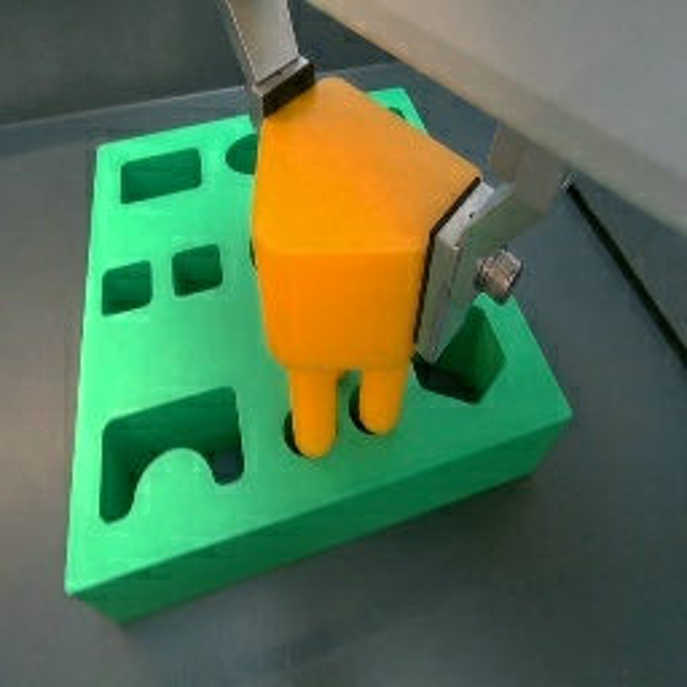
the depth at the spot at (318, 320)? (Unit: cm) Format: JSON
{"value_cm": 11.9}
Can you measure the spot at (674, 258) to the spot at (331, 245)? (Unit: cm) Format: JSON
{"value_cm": 29.3}
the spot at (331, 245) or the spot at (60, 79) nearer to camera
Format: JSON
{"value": "spot at (331, 245)"}
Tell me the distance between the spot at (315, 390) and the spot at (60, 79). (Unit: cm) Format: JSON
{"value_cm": 39.5}
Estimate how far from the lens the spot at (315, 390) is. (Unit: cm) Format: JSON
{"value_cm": 15.0}
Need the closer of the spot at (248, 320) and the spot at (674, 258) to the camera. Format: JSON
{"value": "spot at (248, 320)"}
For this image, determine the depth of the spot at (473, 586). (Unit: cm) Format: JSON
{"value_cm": 21.3}
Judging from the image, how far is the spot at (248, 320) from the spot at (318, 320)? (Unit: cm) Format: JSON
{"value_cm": 11.3}
